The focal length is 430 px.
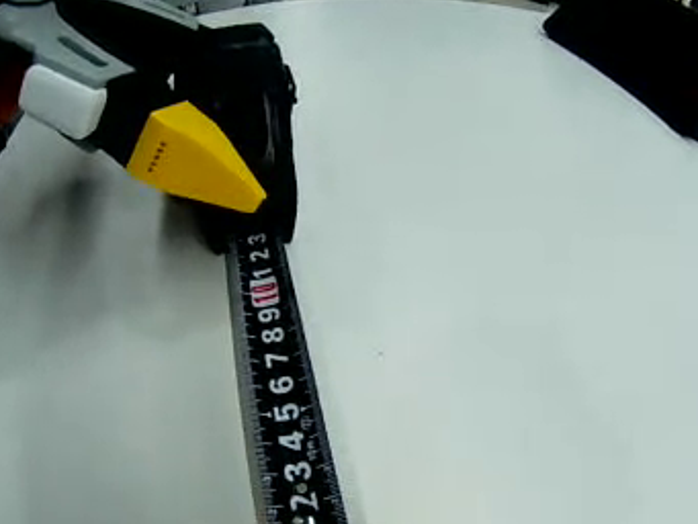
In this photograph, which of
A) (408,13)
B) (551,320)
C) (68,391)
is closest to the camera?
(68,391)

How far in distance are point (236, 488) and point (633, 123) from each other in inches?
15.55

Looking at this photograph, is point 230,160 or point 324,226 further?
point 324,226

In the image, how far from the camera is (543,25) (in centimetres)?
43.5

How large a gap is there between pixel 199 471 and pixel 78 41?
0.17 m

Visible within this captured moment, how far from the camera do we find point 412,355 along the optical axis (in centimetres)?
15.6

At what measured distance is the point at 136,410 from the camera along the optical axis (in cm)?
13.6

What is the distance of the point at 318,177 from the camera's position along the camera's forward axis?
222mm

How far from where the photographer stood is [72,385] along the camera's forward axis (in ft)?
0.46

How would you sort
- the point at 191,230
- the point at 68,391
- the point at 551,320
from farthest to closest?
the point at 191,230
the point at 551,320
the point at 68,391

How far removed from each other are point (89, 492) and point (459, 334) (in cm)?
14.9

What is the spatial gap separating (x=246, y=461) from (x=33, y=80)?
153 millimetres

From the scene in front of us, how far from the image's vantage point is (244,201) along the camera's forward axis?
0.15m

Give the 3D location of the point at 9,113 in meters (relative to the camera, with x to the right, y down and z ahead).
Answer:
(-0.138, -0.071, 0.135)

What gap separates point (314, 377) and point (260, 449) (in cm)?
3.0

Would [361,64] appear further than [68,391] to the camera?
Yes

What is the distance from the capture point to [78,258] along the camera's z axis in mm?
185

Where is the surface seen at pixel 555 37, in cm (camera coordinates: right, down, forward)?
(24.4, -27.2, 42.3)

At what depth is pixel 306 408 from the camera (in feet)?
0.42

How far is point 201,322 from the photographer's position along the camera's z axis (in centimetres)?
16.2

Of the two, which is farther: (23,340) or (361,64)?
(361,64)

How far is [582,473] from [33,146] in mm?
391

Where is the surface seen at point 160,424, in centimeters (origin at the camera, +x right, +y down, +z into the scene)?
(-6.5, 5.5, 13.3)
